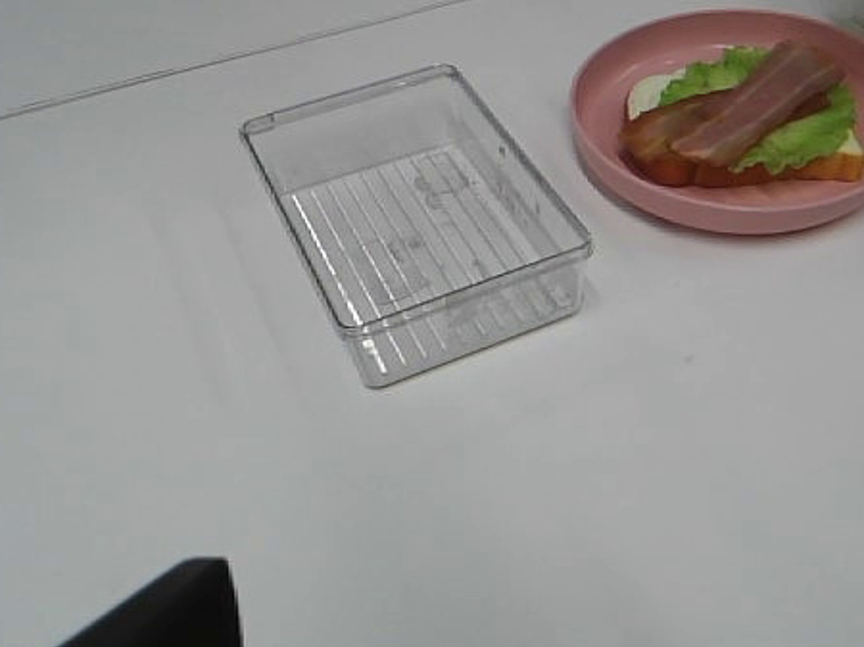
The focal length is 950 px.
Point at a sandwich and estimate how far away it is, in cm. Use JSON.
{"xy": [755, 116], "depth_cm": 54.9}
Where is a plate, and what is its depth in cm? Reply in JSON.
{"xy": [661, 47], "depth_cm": 63.5}
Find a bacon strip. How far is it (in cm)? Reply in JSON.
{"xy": [797, 71], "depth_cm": 56.3}
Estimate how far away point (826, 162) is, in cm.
54.9
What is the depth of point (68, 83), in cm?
66.5
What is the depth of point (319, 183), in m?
0.583
